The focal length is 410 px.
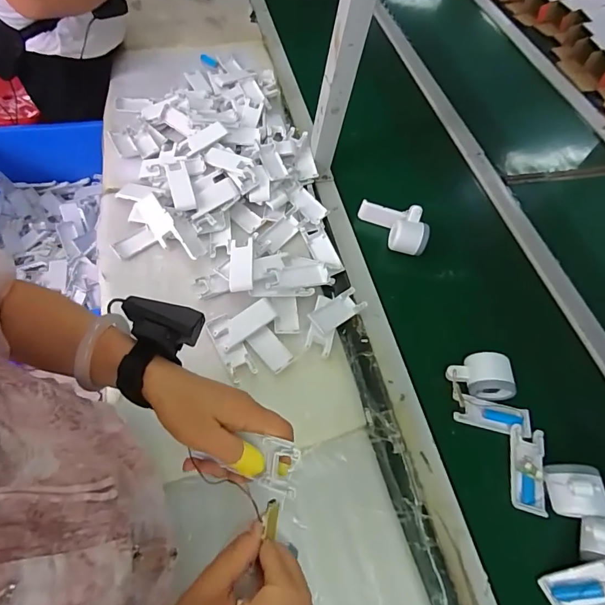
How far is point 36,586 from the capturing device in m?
0.23

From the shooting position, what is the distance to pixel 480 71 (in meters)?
1.22

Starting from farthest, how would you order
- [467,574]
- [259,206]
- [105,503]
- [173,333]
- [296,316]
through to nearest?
[259,206], [296,316], [467,574], [173,333], [105,503]

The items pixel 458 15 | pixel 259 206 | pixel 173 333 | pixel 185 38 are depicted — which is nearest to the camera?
pixel 173 333

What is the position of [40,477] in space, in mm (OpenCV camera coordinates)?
(-170, 112, 253)

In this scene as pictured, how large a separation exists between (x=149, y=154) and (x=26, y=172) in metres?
0.45

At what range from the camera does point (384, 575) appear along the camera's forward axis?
527mm

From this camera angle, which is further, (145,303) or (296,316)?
(296,316)

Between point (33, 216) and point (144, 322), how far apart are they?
2.596 ft

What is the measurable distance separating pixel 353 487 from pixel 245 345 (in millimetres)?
232

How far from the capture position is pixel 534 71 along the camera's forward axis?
3.741 feet

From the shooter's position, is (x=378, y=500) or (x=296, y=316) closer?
(x=378, y=500)

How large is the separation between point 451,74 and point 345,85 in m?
0.76

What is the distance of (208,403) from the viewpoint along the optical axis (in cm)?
32.8

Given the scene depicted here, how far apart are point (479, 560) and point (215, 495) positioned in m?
0.33

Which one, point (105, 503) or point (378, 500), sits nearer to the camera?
point (105, 503)

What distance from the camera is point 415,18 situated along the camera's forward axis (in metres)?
1.38

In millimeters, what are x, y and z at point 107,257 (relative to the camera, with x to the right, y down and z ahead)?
(-334, -77, 650)

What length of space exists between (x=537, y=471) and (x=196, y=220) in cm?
59.3

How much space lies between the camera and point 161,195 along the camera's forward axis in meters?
0.70

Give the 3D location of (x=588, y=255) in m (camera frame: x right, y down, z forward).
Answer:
(0.542, -0.099, 0.882)

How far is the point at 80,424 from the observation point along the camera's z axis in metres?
0.31

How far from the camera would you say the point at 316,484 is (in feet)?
1.86
